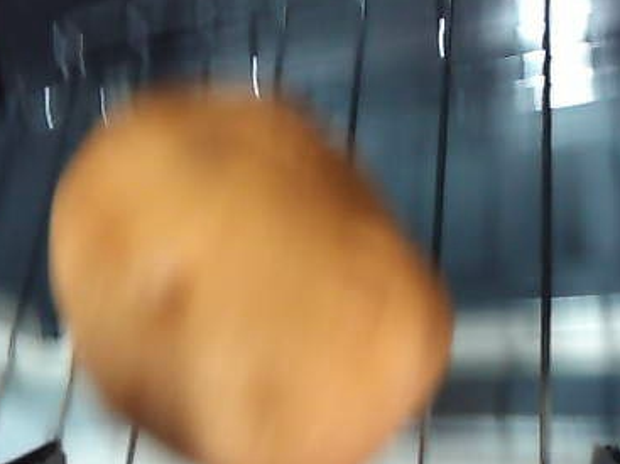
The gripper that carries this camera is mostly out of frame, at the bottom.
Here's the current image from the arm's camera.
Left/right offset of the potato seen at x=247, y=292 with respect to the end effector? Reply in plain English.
It comes to 1.3 cm to the left.
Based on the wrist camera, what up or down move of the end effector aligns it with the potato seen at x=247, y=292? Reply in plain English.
Target offset 3.9 cm up.
